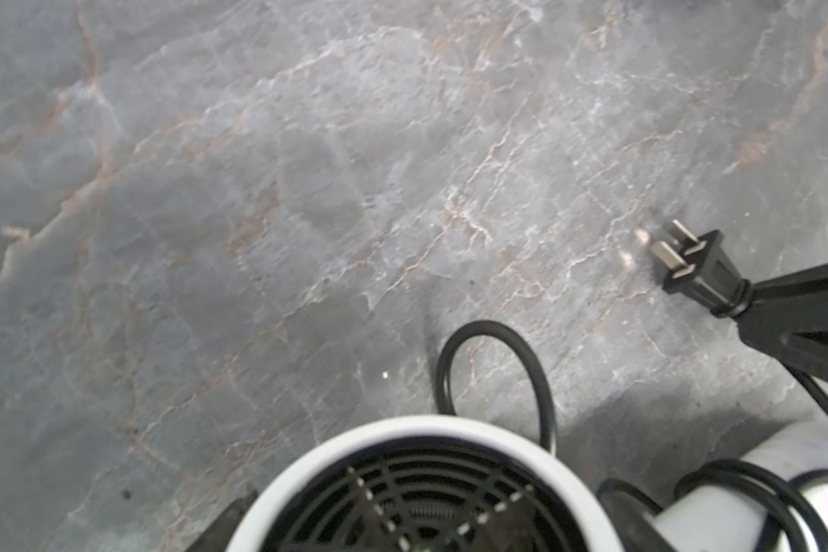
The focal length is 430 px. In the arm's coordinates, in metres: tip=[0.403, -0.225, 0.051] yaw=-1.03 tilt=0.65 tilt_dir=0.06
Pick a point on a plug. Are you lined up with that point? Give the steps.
Plug: at (703, 275)
Going straight down, the gripper lands at: (376, 454)
Gap right in the image ≈ 0.125 m
Gap up in the image ≈ 0.056 m
Image right, in the arm's axes = (cos(yaw), sin(yaw)) = (cos(-1.03), sin(-1.03)) = (0.515, -0.857)
Image up, in the arm's axes = (-sin(yaw), cos(yaw)) = (0.857, 0.515)
Move = gap right × image right + gap up × image up = 0.125 × (0.515, -0.857) + 0.056 × (0.857, 0.515) = (0.112, -0.078) m
New position = tip + move = (0.403, -0.225) + (0.112, -0.078) = (0.515, -0.303) m
Length of the move = √(0.112² + (-0.078)²) = 0.136 m
Lined up (within 0.02 m)? 0.136 ≥ 0.02, so no
